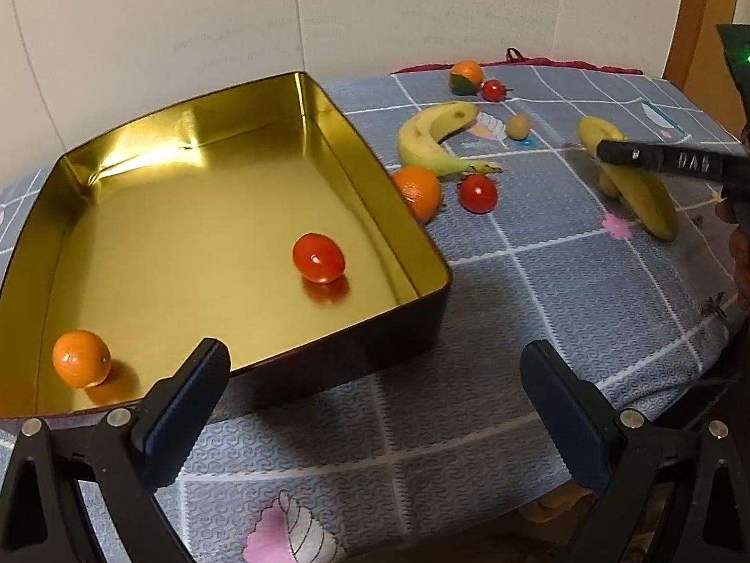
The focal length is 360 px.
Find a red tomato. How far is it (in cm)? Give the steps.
Pixel: (317, 254)
Opposite edges: (298, 239), (338, 278)
Size in the image = sqrt((338 - 298)^2 + (278 - 239)^2) = 56 px
Physical size ≈ 3.2 cm
Depth = focal length * physical size / size in the image = 360 * 3.2 / 56 = 20.6 cm
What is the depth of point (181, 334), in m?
0.19
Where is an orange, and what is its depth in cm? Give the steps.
Pixel: (417, 184)
Opposite edges: (407, 166), (435, 212)
Size in the image = sqrt((435 - 407)^2 + (212 - 166)^2) = 54 px
Physical size ≈ 3.5 cm
Depth = focal length * physical size / size in the image = 360 * 3.5 / 54 = 23.3 cm
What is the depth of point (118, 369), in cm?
16.7
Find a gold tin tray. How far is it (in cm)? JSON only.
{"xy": [159, 236], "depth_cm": 24.2}
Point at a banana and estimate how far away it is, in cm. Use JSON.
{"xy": [420, 134], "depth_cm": 27.3}
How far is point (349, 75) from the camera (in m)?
0.46
